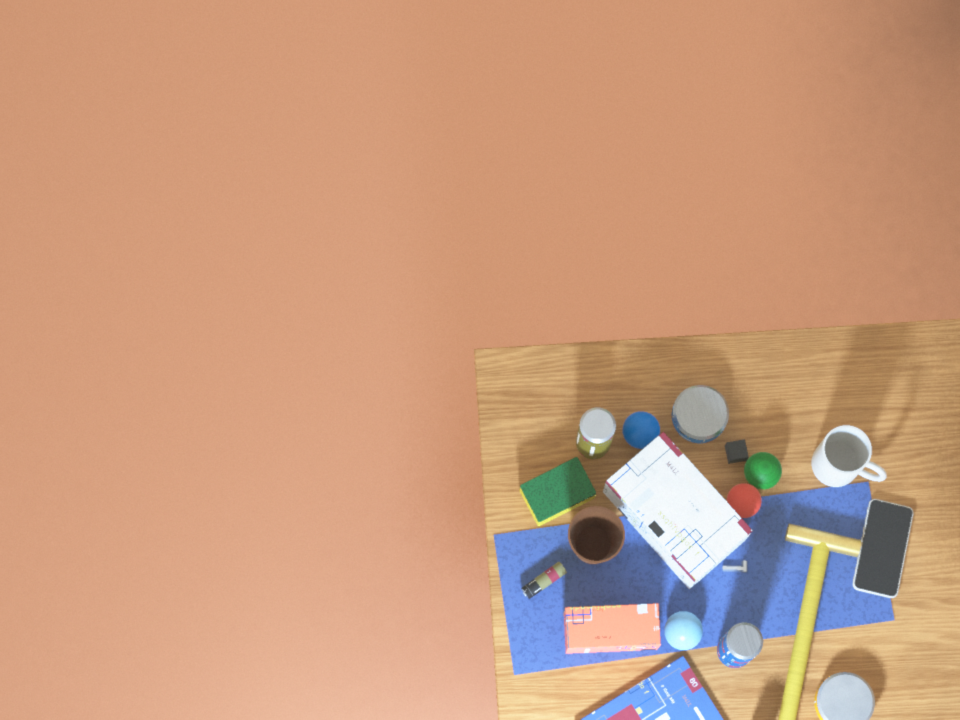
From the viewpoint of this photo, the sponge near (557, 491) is 10.6 ft away.
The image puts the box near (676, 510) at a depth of 10.4 ft.
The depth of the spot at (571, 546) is 10.4 ft.
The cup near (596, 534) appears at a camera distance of 10.7 ft.
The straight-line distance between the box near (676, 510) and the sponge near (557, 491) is 0.6 ft.
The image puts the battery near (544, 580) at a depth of 10.6 ft.
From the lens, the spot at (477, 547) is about 13.5 ft away.
